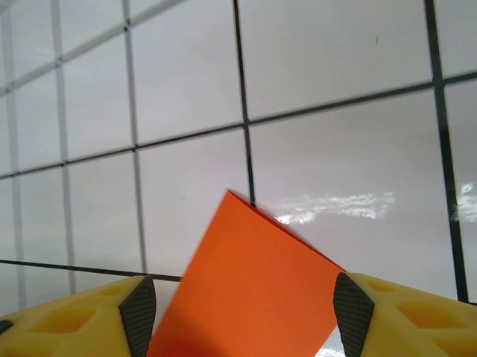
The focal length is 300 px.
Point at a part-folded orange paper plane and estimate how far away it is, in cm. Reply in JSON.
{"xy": [254, 295], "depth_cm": 18.0}
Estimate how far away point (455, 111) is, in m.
0.129
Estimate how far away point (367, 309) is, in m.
0.070
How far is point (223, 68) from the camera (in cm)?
19.0
